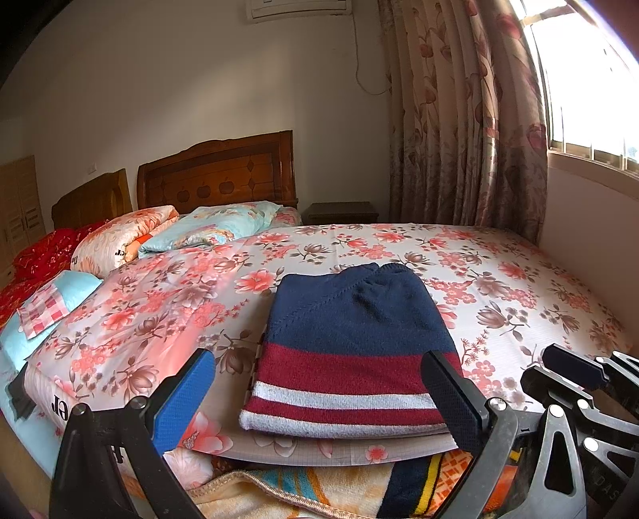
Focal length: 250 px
**Okay, how far behind the spot at pixel (341,483) does the nightstand seen at (340,211) sit?**
155.4 centimeters

**Okay, how far behind the small knitted garment seen at (351,351) does the floral bed sheet seen at (500,278) sit?**
16.0 centimeters

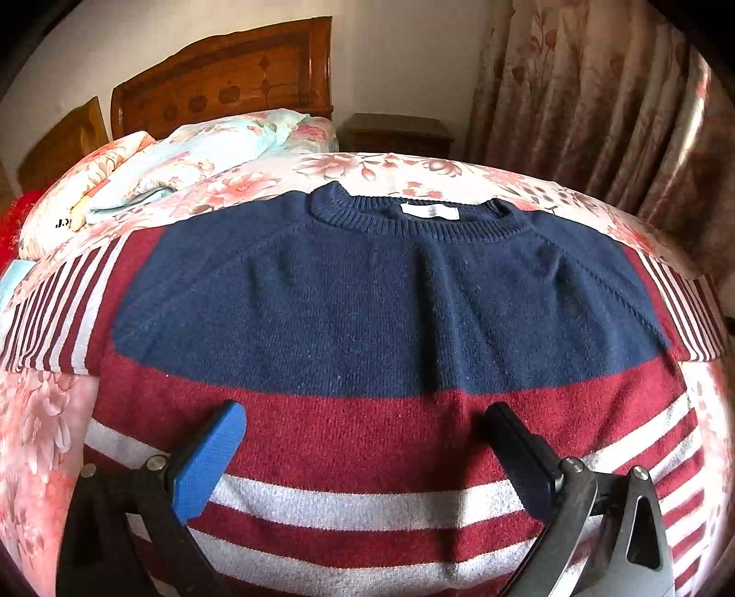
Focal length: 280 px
**Okay, how far behind the knitted sweater seen at (377,299) does the dark nightstand seen at (398,133) sit?**
93.9 centimeters

**Okay, how far behind the spot at pixel (315,339) does the spot at pixel (208,141) sit?**
47.5 centimeters

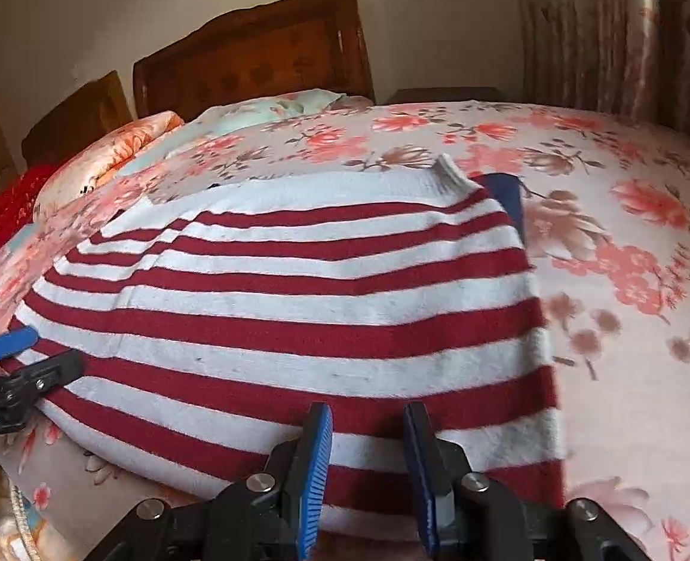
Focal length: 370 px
**Okay, how far behind the spot at pixel (591,489) does the spot at pixel (526,61) sit?**
111.0 centimeters

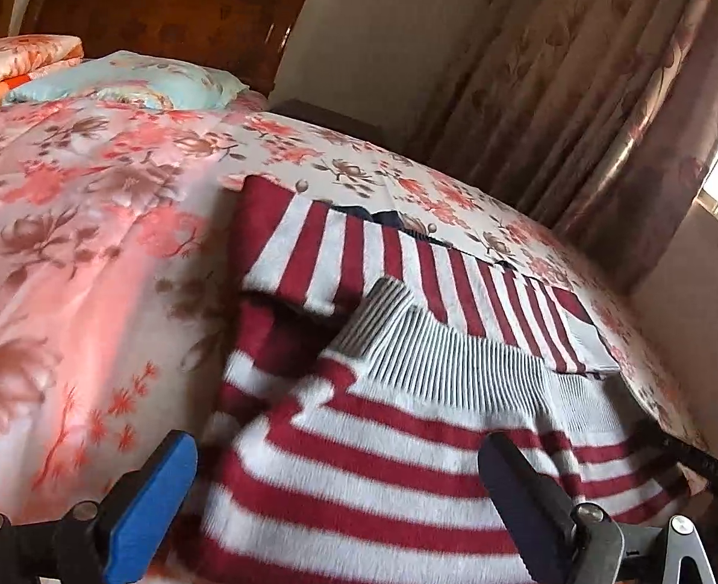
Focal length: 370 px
**Okay, how far behind the spot at pixel (182,29) does the spot at pixel (349,60) sit?**
34.3 centimeters

